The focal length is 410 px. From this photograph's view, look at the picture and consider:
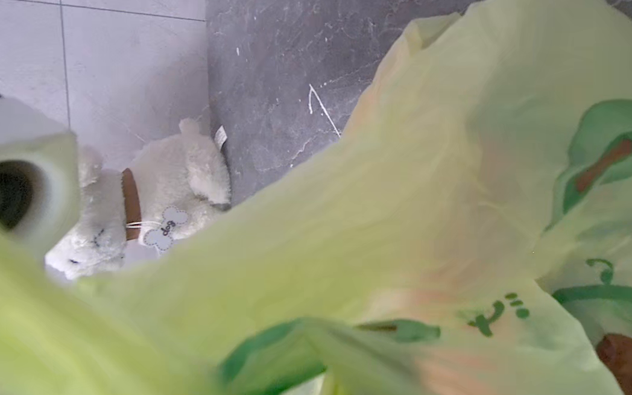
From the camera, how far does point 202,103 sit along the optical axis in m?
0.752

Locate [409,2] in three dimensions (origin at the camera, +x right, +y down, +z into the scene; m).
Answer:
(0.058, -0.115, 0.238)

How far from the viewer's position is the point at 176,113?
739 mm

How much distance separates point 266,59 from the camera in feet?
1.473

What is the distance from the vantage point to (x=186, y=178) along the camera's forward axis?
23.47 inches

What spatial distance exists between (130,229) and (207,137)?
14.8cm

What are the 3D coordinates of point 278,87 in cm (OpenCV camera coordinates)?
(-3.6, -10.9, 42.9)

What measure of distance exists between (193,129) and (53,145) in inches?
21.64

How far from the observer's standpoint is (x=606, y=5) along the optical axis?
0.130 metres

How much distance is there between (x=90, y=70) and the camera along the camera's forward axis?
26.62 inches

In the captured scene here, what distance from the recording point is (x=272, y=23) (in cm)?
42.2

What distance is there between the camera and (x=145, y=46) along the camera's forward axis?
0.699 m

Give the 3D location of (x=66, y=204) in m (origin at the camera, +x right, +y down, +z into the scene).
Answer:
(-0.057, 0.000, 0.111)

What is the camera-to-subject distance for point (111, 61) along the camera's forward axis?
2.245ft
